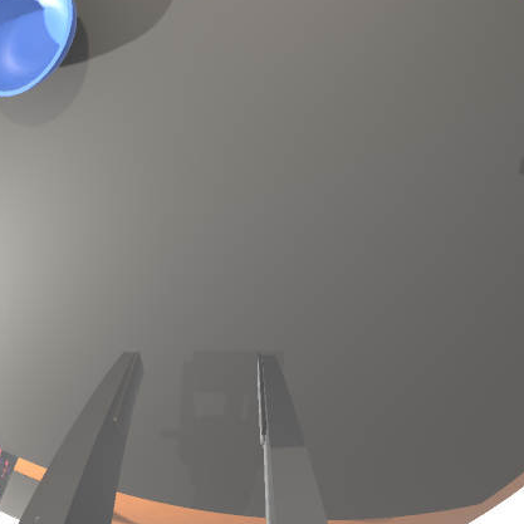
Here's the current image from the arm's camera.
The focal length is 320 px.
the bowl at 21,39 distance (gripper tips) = 229 millimeters.
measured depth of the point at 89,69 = 150 millimeters.
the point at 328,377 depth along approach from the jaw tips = 114 millimeters.
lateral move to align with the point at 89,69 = Left: 78 millimeters.
